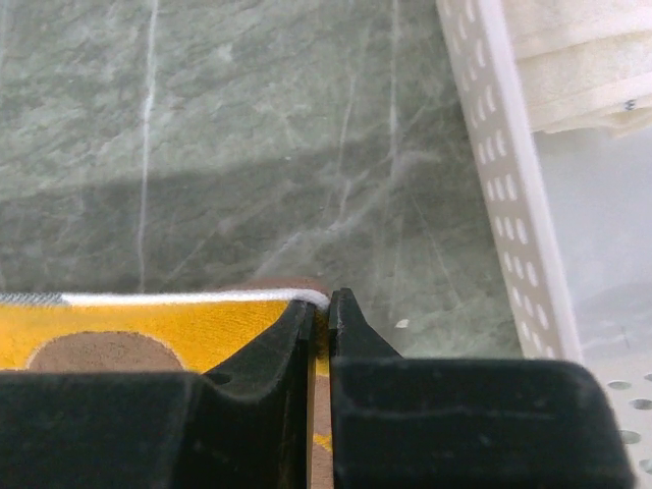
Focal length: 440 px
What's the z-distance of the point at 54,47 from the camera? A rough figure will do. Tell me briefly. Close to 21 cm.
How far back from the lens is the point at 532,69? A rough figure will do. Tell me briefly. About 14 cm from the camera.
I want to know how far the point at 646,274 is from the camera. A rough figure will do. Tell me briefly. It's roughly 19 cm from the lens.
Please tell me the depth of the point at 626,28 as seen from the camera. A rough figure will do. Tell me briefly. Estimated at 12 cm.
